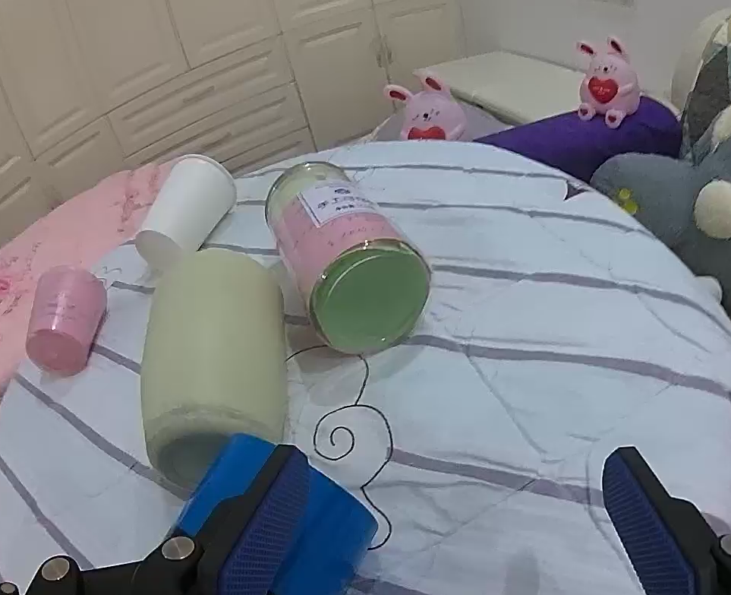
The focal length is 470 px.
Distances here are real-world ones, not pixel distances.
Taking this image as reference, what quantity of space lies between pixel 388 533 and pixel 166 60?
1936mm

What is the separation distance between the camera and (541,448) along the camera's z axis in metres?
0.17

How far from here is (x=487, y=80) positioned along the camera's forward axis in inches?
53.03

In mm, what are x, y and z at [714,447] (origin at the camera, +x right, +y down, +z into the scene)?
(145, 63, 149)

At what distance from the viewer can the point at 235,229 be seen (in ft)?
1.32

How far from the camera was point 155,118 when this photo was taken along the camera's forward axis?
1.70m

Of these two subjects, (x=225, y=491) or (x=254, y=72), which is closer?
(x=225, y=491)

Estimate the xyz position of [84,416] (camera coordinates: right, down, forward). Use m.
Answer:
(-0.201, 0.076, 0.279)

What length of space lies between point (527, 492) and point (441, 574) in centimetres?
4.7

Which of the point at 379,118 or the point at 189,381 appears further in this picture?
the point at 379,118

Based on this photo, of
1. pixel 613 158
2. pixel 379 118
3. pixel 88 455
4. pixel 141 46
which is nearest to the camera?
pixel 88 455

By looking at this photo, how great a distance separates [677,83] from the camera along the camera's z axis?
0.70 m

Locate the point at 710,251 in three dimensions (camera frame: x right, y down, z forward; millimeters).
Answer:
(496, -79, 549)

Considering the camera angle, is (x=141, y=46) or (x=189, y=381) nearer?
(x=189, y=381)

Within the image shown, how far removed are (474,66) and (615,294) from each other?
1556mm

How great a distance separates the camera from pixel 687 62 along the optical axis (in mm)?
669

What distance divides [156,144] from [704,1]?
1926 mm

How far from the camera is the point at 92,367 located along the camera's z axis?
317mm

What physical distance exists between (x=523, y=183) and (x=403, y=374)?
0.19 meters

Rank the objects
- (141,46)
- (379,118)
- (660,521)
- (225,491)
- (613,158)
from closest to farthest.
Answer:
(660,521)
(225,491)
(613,158)
(141,46)
(379,118)

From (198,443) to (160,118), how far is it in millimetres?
1898

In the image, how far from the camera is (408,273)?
9.00 inches

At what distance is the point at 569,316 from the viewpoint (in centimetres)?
22.5
